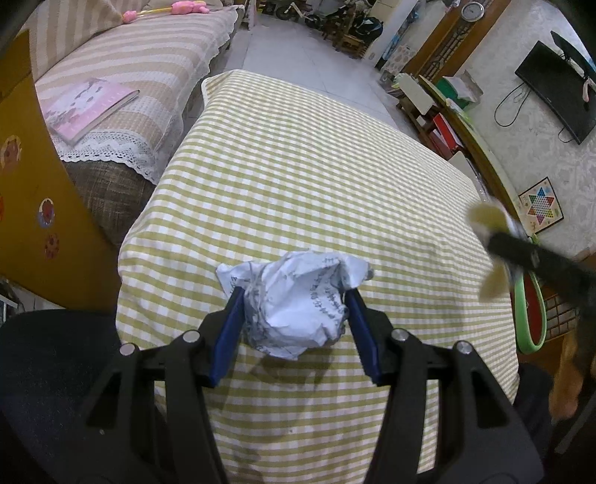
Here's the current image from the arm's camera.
What distance separates the spot at pixel [395, 343] from the camera?
[1] 11 centimetres
[2] 7 centimetres
[2]
What's the camera depth reading for the spot at pixel [304, 379]?
[1] 19 centimetres
[2] 30 centimetres
[3] 12 centimetres
[4] 8 centimetres
[3]
Tell which is farther away: the spot at pixel [482, 319] or the spot at pixel [170, 298].
[1] the spot at pixel [170, 298]
[2] the spot at pixel [482, 319]
[2]
The spot at pixel [395, 343] from the spot at pixel [482, 319], distance?
[1] 27 centimetres
[2] 15 centimetres
[3] 8 centimetres
[1]
The spot at pixel [231, 400] to the spot at pixel [170, 298], how far?
[1] 15 centimetres
[2] 7 centimetres
[2]
